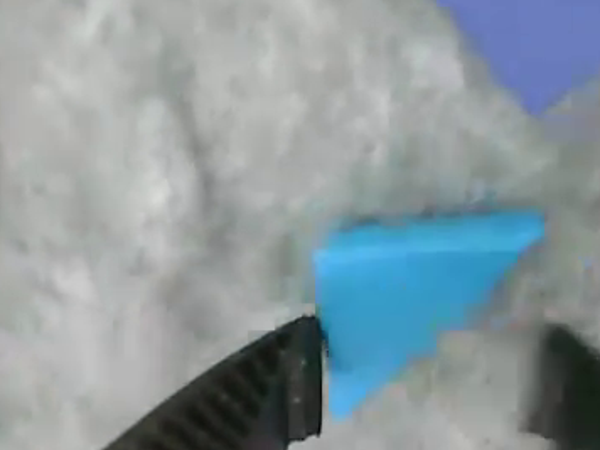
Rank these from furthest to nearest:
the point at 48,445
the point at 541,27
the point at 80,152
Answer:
the point at 48,445 > the point at 80,152 > the point at 541,27

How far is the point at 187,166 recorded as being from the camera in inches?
4.67

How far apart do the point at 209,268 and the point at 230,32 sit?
0.04 m

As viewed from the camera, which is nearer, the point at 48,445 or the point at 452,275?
the point at 452,275

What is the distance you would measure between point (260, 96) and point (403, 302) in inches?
1.53

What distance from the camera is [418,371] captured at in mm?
129

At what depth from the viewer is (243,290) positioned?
0.13m

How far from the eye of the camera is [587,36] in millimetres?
99

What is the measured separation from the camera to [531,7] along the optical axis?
99 millimetres

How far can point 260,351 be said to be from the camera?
0.381ft

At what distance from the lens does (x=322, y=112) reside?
11.3 centimetres

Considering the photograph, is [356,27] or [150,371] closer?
[356,27]

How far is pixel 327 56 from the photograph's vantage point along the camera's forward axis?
4.31 inches

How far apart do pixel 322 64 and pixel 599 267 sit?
5.4 centimetres

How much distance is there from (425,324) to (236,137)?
4.2 cm

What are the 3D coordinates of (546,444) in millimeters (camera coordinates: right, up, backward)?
(44, -39, -133)

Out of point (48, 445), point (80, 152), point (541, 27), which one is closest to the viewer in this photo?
point (541, 27)

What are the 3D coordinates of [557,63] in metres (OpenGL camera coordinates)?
(0.035, 0.022, -0.101)

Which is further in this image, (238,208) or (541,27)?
(238,208)

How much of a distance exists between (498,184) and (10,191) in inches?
2.98

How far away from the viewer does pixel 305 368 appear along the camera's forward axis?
0.379ft

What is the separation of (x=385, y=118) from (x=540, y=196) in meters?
0.03

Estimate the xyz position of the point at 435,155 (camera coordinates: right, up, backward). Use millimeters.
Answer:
(20, 10, -113)
